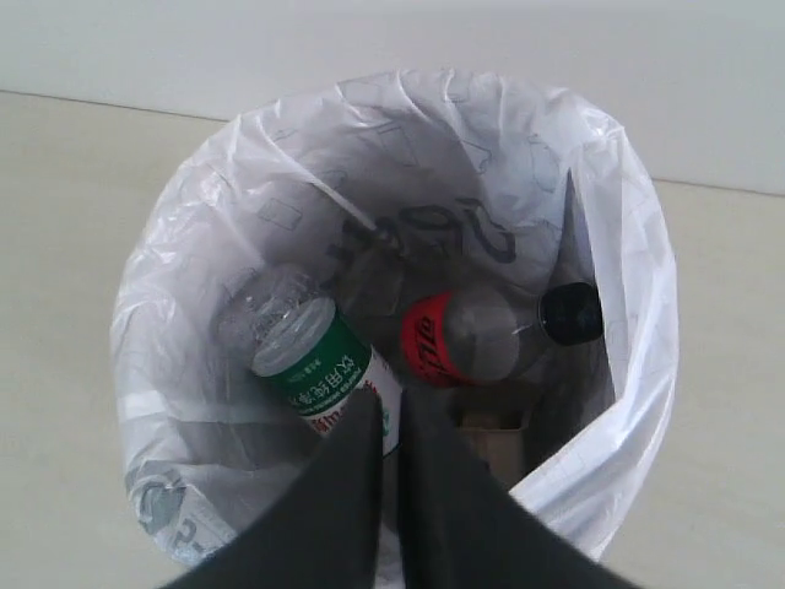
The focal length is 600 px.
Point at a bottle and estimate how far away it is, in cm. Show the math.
Pixel: (478, 334)
Edges: (497, 287), (506, 379)
Size in the image = sqrt((506 - 497)^2 + (379 - 287)^2) = 92 px
True size ≈ 5.8 cm
Depth = focal length * true size / size in the image = 600 * 5.8 / 92 = 37.8 cm
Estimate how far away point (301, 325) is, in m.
0.349
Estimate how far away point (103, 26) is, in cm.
58.1
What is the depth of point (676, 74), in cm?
38.2
